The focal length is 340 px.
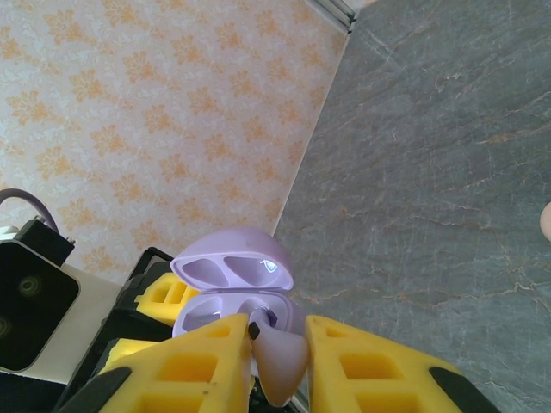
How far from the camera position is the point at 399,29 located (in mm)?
581

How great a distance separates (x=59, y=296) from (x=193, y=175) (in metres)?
0.54

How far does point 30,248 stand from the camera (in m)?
0.15

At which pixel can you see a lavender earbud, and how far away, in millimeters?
(281, 366), 84 millimeters

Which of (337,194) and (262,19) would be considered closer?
(337,194)

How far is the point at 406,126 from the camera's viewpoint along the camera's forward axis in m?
0.49

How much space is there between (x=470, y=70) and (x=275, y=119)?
40.9cm

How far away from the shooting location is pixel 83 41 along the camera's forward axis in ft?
1.84

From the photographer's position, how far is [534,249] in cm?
30.6

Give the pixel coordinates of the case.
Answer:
(225, 303)

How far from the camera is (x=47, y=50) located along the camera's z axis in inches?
21.21

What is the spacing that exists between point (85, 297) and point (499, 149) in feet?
1.33

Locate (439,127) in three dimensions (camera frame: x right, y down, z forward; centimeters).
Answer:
(21.2, -10.0, 44.1)

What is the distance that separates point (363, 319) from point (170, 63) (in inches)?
21.90

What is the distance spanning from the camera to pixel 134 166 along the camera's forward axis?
2.052ft

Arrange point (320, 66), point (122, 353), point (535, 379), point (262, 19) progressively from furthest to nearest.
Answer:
point (320, 66)
point (262, 19)
point (535, 379)
point (122, 353)

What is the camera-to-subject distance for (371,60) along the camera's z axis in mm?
620

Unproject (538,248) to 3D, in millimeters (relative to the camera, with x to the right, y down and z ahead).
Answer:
(237, 41, 304)

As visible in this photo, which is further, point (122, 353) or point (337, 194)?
point (337, 194)
